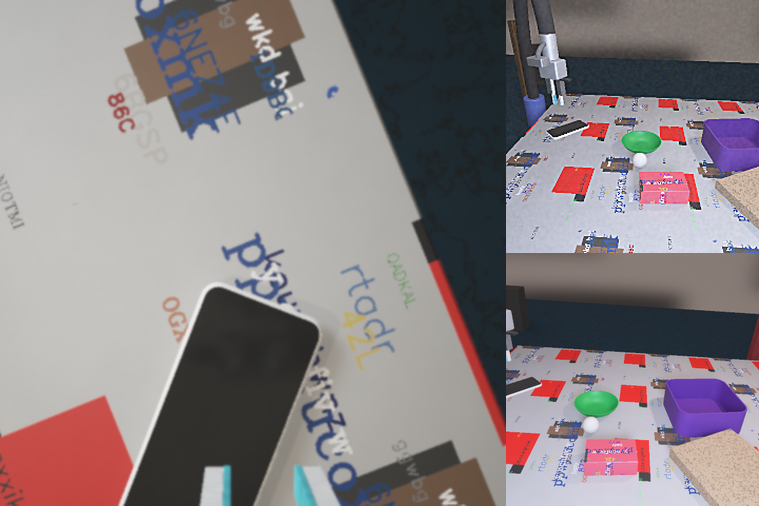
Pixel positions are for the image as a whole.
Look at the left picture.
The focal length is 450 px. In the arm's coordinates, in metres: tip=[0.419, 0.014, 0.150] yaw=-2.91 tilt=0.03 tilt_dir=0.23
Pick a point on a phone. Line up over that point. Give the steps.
Phone: at (223, 408)
Going straight down, the gripper lands at: (256, 406)
Gap right in the image ≈ -0.017 m
Gap up in the image ≈ -0.001 m
Image right, in the arm's axes = (cos(yaw), sin(yaw)) = (cos(-2.91), sin(-2.91)) = (-0.973, -0.230)
Image up, in the arm's axes = (-sin(yaw), cos(yaw)) = (0.230, -0.973)
Move = gap right · image right + gap up · image up = -0.017 · (-0.973, -0.230) + (-0.001) · (0.230, -0.973) = (0.016, 0.005) m
New position = tip + move = (0.419, 0.014) + (0.016, 0.005) = (0.435, 0.019) m
Length of the move = √(0.016² + 0.005²) = 0.017 m
Lined up before the move (within 0.02 m)? 0.017 < 0.02, so yes
